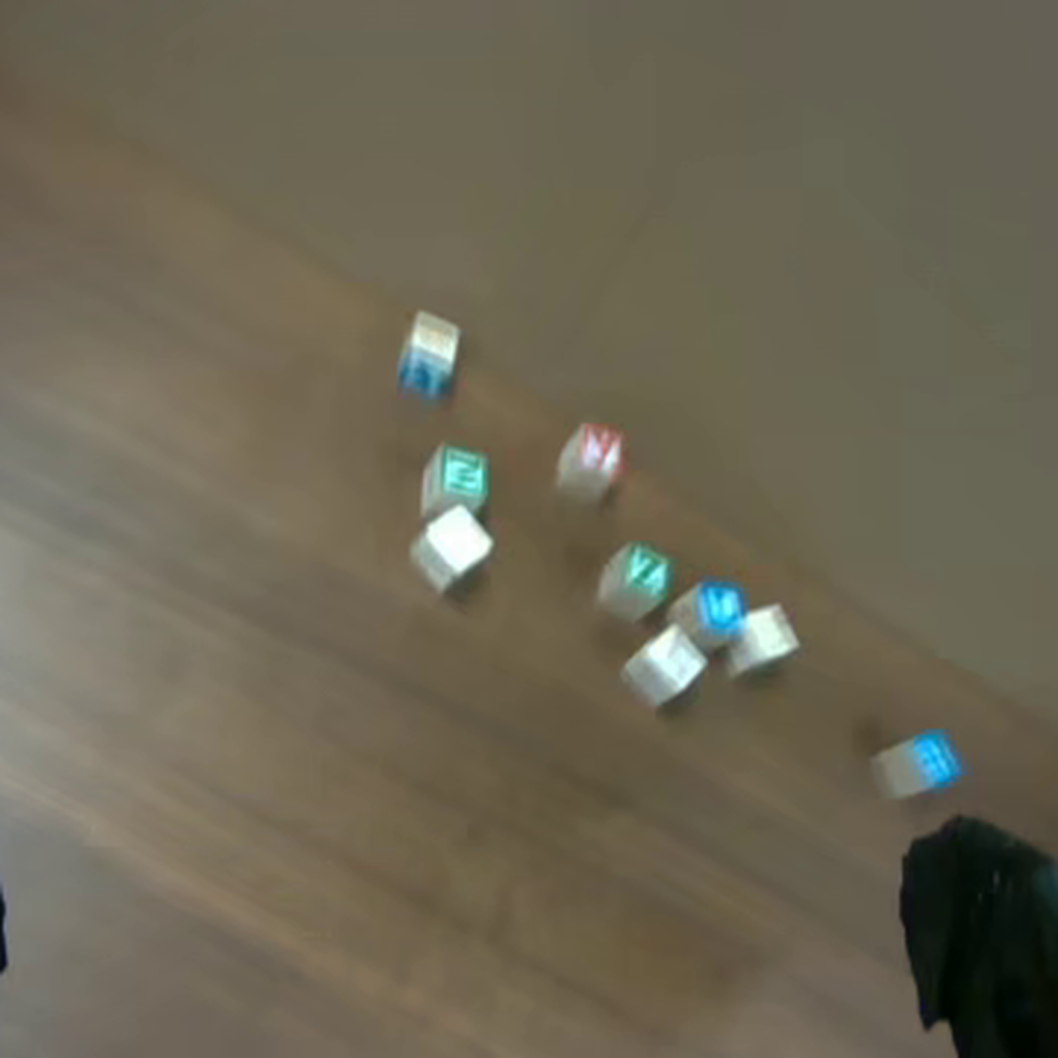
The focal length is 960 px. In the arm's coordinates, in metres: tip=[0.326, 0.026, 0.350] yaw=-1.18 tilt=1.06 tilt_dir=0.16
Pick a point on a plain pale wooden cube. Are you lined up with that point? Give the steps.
Plain pale wooden cube: at (451, 548)
Going straight down, the gripper lands at: (113, 1057)
Offset right in the picture ≈ 0.130 m
Offset up in the picture ≈ 0.256 m
Picture right, in the arm's axes = (cos(yaw), sin(yaw)) = (cos(-1.18), sin(-1.18)) = (0.381, -0.925)
Picture up, in the arm's axes = (-sin(yaw), cos(yaw)) = (0.925, 0.381)
Move = offset right × picture right + offset up × picture up = 0.130 × (0.381, -0.925) + 0.256 × (0.925, 0.381) = (0.286, -0.023) m
Target = tip + move = (0.326, 0.026) + (0.286, -0.023) = (0.612, 0.003) m
Distance to move = √(0.286² + (-0.023)²) = 0.287 m
Lined up (within 0.02 m)? 0.287 ≥ 0.02, so no
